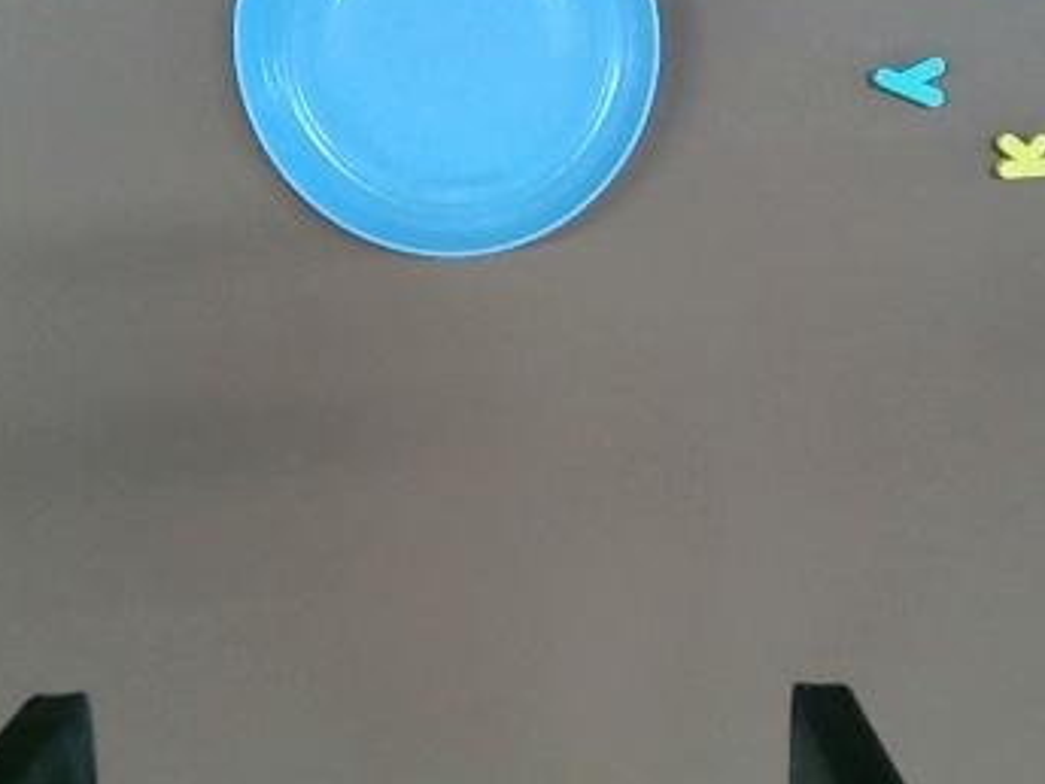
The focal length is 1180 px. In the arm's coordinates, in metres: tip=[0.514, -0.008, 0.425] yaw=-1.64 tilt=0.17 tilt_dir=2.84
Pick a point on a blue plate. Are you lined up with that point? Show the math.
Blue plate: pixel (448, 31)
Going straight down, the gripper lands at: (534, 176)
Offset right in the picture: about -0.040 m
Offset up in the picture: about 0.070 m
Picture right, in the arm's axes = (cos(yaw), sin(yaw)) = (cos(-1.64), sin(-1.64)) = (-0.069, -0.998)
Picture up, in the arm's axes = (-sin(yaw), cos(yaw)) = (0.998, -0.069)
Move = offset right * picture right + offset up * picture up = -0.040 * (-0.069, -0.998) + 0.070 * (0.998, -0.069) = (0.073, 0.035) m
New position = tip + move = (0.514, -0.008) + (0.073, 0.035) = (0.587, 0.027) m
Length of the move = sqrt(0.073^2 + 0.035^2) = 0.081 m
Lined up (within 0.02 m)? 0.081 >= 0.02, so no
